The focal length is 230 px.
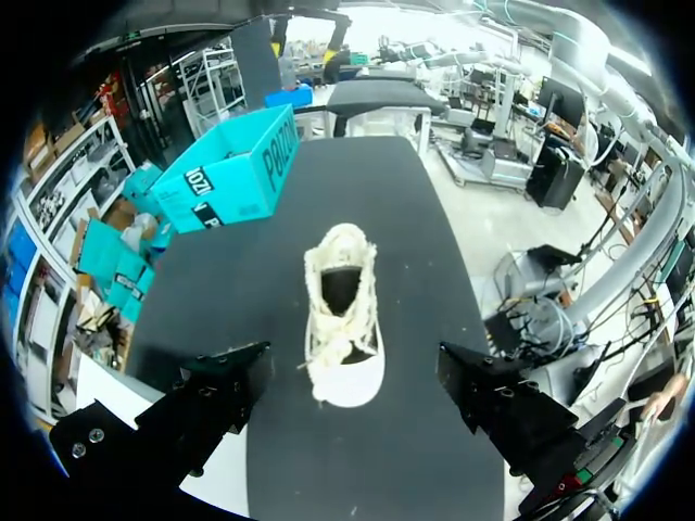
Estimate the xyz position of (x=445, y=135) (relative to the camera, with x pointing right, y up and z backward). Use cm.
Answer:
(109.7, 159.1, -227.1)

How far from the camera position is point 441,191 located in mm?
1685

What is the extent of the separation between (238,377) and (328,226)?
388 mm

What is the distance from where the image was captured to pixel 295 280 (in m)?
0.37

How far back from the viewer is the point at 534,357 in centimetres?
74.4

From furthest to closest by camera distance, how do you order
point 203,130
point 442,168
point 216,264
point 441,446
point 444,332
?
point 203,130 → point 442,168 → point 216,264 → point 444,332 → point 441,446

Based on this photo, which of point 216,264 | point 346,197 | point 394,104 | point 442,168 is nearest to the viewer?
point 216,264

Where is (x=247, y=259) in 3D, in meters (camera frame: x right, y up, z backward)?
(-0.202, 0.014, -0.399)

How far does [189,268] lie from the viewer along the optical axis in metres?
0.39

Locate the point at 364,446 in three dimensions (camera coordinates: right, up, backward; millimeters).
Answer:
(12, -222, -221)

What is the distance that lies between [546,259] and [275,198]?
1213 millimetres

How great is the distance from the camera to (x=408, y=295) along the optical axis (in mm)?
345

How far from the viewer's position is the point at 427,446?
8.44 inches

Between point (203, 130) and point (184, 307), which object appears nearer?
point (184, 307)

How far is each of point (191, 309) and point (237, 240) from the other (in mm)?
171

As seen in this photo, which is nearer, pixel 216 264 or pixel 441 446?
pixel 441 446

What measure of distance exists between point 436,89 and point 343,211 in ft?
13.09

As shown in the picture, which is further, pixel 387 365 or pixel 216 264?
pixel 216 264

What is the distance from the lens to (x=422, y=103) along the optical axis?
42.42 inches

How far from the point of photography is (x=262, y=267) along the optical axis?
387 millimetres

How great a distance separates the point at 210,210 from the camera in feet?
1.38

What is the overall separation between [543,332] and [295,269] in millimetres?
1074

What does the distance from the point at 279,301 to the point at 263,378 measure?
269mm
